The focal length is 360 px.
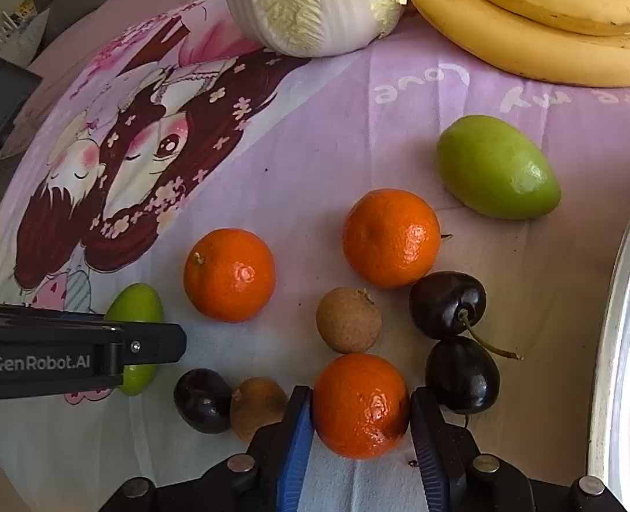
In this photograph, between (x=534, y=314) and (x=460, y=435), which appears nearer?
(x=460, y=435)

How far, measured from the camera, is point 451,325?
114 mm

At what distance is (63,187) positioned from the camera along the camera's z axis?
10.61 inches

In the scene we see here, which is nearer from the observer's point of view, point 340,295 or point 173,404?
point 340,295

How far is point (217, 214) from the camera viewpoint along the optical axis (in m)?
0.188

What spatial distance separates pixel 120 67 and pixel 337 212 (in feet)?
1.209

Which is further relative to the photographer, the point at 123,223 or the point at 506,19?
the point at 123,223

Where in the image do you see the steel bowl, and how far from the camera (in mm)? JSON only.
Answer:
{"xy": [620, 299], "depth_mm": 80}

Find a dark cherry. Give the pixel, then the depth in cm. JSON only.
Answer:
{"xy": [462, 375], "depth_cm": 10.3}

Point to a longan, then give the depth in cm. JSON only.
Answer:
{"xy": [258, 407], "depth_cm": 12.2}

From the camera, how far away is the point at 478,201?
12.8 cm

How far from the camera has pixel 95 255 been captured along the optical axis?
0.729 feet

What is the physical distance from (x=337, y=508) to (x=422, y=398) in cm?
6.0

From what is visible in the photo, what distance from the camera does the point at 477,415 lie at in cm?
11.0

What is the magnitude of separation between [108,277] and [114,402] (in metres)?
0.081

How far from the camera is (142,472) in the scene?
5.77 inches

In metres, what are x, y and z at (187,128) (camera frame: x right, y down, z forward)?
(-0.091, -0.091, 0.231)

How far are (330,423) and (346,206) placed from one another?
0.095 metres

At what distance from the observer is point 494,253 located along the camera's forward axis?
0.431 feet

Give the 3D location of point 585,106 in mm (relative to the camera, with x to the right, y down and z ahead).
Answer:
(141, -88, 140)
